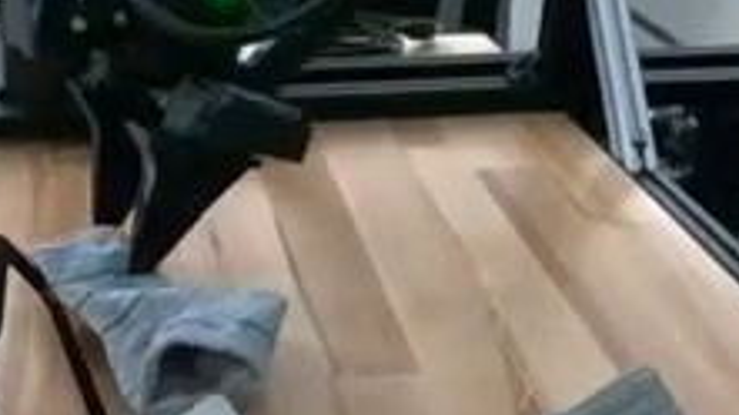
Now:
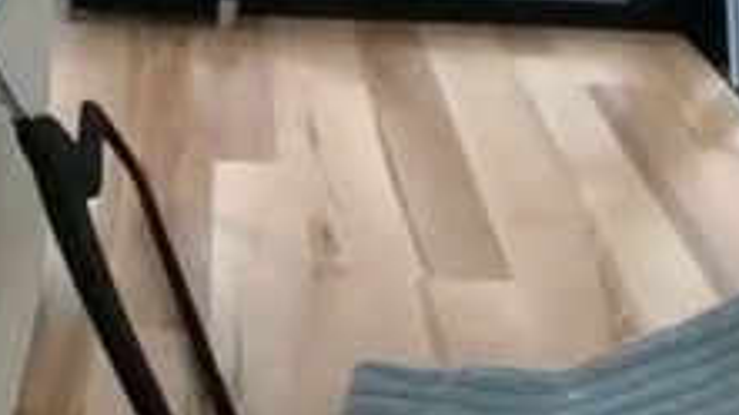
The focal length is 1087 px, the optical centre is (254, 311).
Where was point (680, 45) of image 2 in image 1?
[562, 123]
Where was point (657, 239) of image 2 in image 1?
[554, 316]
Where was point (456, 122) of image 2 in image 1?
[354, 218]
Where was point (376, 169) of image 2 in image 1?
[279, 273]
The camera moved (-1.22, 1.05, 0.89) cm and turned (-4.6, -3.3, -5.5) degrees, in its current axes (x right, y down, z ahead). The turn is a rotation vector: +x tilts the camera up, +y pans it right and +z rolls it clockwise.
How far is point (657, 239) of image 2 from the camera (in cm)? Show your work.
Match in image 1: (554, 316)
Lens distortion: small
Without the rotation = (554, 316) rotated by (4.6, 3.3, 5.5) degrees = (625, 260)
Parallax in x = 625 - 657 = -32 px
Pixels from centre = 625 - 254 = 371 px
Depth = (focal length * move right - pixels from centre * move ahead) / parallax = (1087 * (-1.22) - 371 * 0.89) / (-32) = (-1326.14 - 330.19) / (-32) = -1656.33 / (-32) = 51.8 cm
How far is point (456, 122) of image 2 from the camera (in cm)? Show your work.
Match in image 1: (354, 218)
Lens distortion: small
Without the rotation = (354, 218) rotated by (4.6, 3.3, 5.5) degrees = (432, 142)
Parallax in x = 432 - 456 = -24 px
Pixels from centre = 432 - 254 = 178 px
Depth = (focal length * move right - pixels from centre * move ahead) / parallax = (1087 * (-1.22) - 178 * 0.89) / (-24) = (-1326.14 - 158.42) / (-24) = -1484.56 / (-24) = 61.9 cm
